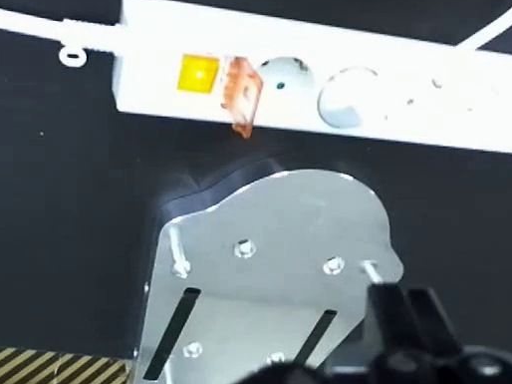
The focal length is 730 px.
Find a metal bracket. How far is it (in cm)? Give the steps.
Pixel: (278, 289)
Edges: (141, 329), (390, 232)
Size in the image = √((390 − 141)² + (329 − 232)²) = 267 px
Actual size ≈ 18.8 cm
Distance from the camera = focal length × actual size ÷ size in the image = 730 × 18.8 ÷ 267 = 51.4 cm
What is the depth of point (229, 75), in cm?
38.5
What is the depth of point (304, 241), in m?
0.499
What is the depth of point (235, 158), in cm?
46.4
